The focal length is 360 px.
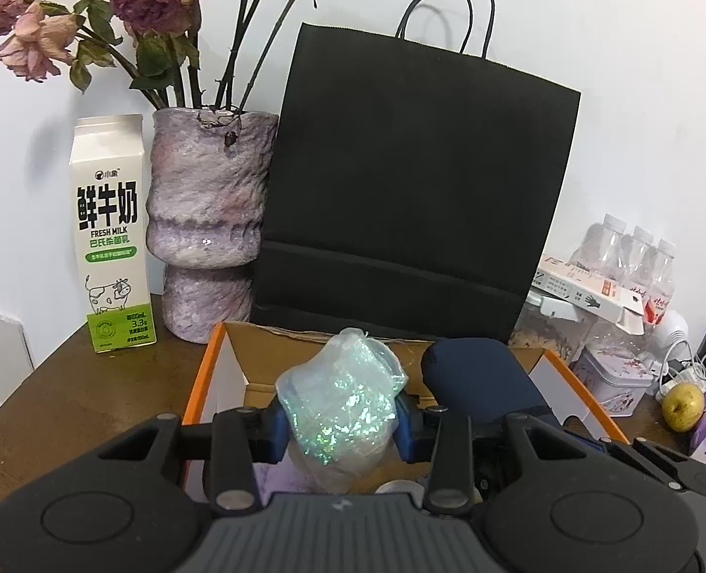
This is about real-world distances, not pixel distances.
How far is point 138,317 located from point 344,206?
0.763ft

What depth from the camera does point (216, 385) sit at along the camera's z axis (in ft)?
0.78

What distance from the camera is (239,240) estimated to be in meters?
0.32

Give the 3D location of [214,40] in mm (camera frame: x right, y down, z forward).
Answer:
(-161, -295, 337)

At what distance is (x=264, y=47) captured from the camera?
338mm

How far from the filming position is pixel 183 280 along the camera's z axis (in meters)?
0.34

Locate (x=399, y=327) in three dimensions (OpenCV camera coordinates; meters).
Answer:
(0.044, 0.039, 0.343)

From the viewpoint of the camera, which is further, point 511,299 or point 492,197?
point 511,299

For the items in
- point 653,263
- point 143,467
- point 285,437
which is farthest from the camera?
point 653,263

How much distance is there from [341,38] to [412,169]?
13.0cm

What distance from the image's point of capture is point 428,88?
0.26 m

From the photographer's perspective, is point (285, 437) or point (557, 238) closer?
point (285, 437)

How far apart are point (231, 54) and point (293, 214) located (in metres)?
0.15

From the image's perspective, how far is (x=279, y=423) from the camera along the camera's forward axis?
0.361 feet

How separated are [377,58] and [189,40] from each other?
0.15 m

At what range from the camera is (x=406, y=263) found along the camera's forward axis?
32.0 cm

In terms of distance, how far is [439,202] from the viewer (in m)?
0.30

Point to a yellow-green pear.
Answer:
(684,406)
